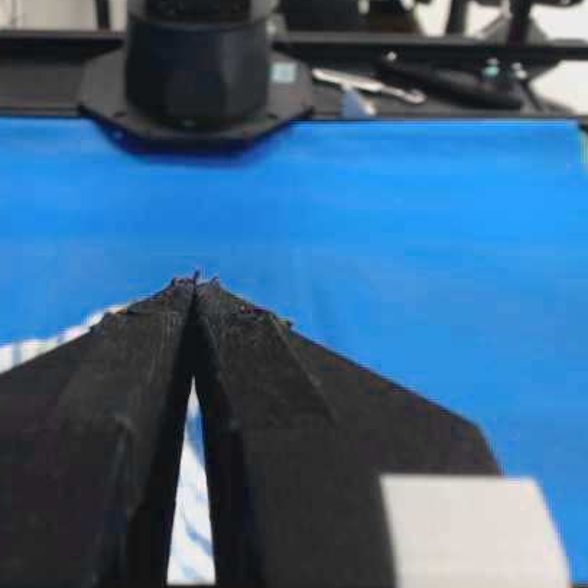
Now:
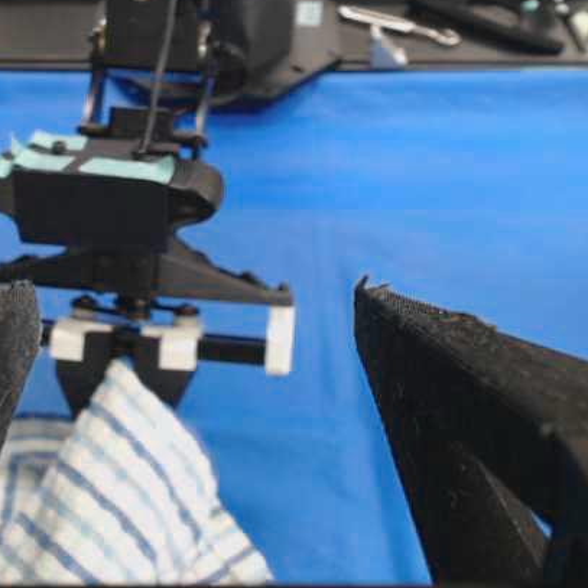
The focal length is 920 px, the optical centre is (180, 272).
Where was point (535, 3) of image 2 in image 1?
[495, 69]
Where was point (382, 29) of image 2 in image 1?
[352, 89]
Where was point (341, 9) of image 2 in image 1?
[314, 71]
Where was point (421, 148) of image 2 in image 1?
[388, 186]
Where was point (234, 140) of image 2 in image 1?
[212, 177]
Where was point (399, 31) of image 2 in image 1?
[368, 90]
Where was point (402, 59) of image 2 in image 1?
[370, 111]
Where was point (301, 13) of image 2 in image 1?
[277, 72]
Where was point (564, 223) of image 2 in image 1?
[523, 250]
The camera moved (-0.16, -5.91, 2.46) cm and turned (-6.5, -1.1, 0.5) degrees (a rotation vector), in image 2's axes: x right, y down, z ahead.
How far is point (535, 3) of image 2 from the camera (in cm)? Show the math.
Match in image 1: (495, 69)
Lens distortion: small
With the camera's turn undone = (495, 69) rotated by (6.5, 1.1, -0.5) degrees = (523, -49)
Shift in y = -49 − 3 = -52 px
Pixels from centre = -49 − 272 = -321 px
Depth = (focal length × move down − pixels from centre × move ahead) / shift = (920 × (-5.91) − (-321) × 2.46) / (-52) = (-5437.2 − (-789.66)) / (-52) = -4647.54 / (-52) = 89.4 cm
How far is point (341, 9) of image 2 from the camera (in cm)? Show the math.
Match in image 1: (314, 71)
Lens distortion: small
With the camera's turn undone = (314, 71) rotated by (6.5, 1.1, -0.5) degrees = (334, -44)
Shift in y = -44 − 9 = -53 px
Pixels from centre = -44 − 272 = -316 px
Depth = (focal length × move down − pixels from centre × move ahead) / shift = (920 × (-5.91) − (-316) × 2.46) / (-53) = (-5437.2 − (-777.36)) / (-53) = -4659.84 / (-53) = 87.9 cm
